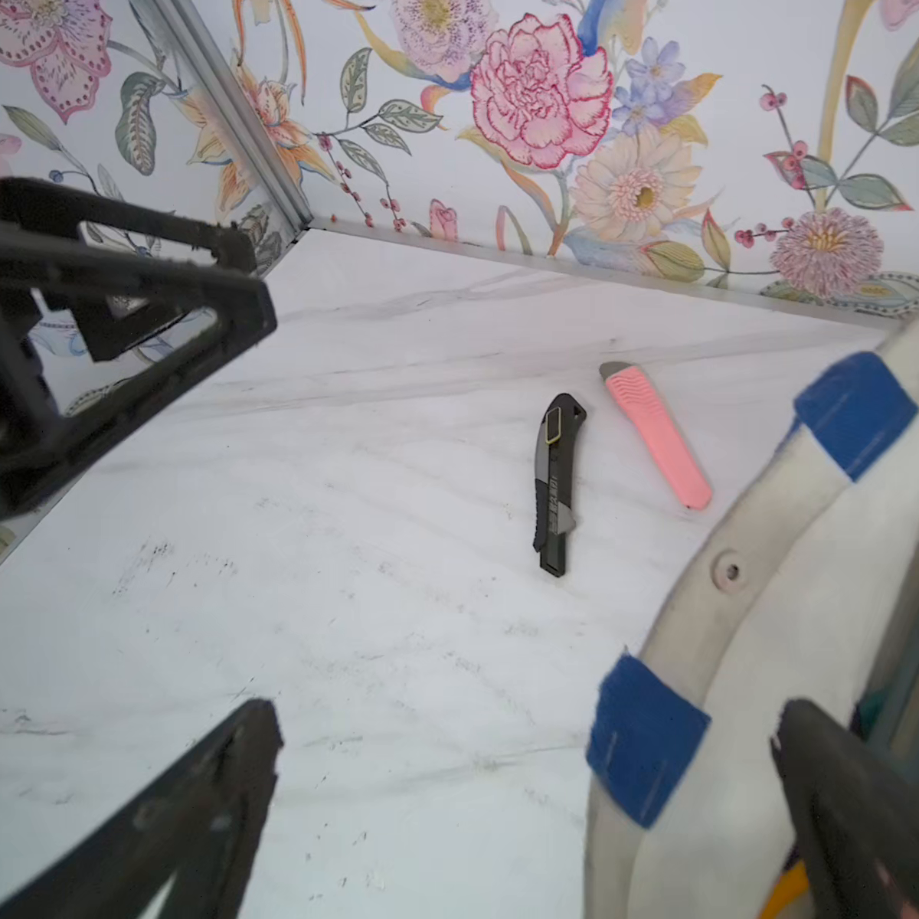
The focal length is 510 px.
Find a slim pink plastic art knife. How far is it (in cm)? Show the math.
Location: (626, 377)
Endpoints: (613, 361), (706, 505)
Size in the image = sqrt((706 - 613)^2 + (505 - 361)^2) = 171 px
Physical size: about 15.4 cm
Distance = focal length * physical size / size in the image = 510 * 15.4 / 171 = 45.9 cm
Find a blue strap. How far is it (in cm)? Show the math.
Location: (651, 725)
Endpoints: (596, 716), (685, 770)
Size in the image = sqrt((685 - 596)^2 + (770 - 716)^2) = 104 px
Physical size: about 3.4 cm
Distance = focal length * physical size / size in the image = 510 * 3.4 / 104 = 16.7 cm
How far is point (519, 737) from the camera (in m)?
0.352
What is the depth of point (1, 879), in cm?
36.8
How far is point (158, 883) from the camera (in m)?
0.068
